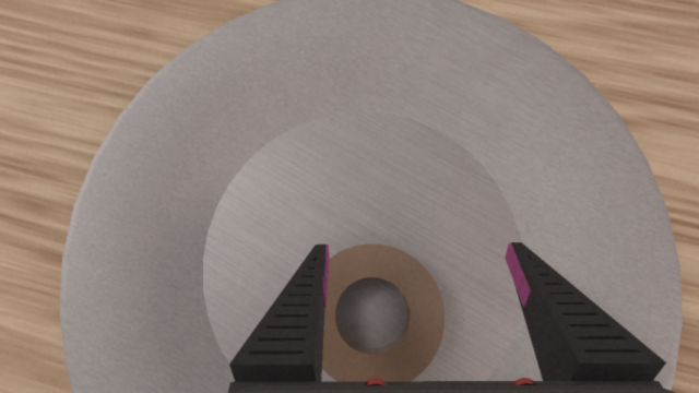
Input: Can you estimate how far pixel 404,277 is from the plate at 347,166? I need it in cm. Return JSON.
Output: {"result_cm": 6.4}
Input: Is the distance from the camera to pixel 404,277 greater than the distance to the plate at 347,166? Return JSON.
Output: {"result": false}
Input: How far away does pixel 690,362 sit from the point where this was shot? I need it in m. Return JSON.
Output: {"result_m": 0.196}
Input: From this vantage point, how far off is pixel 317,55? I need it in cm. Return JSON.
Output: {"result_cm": 22.0}
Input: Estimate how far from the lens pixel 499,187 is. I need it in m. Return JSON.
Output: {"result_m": 0.212}
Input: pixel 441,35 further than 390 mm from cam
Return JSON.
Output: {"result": false}
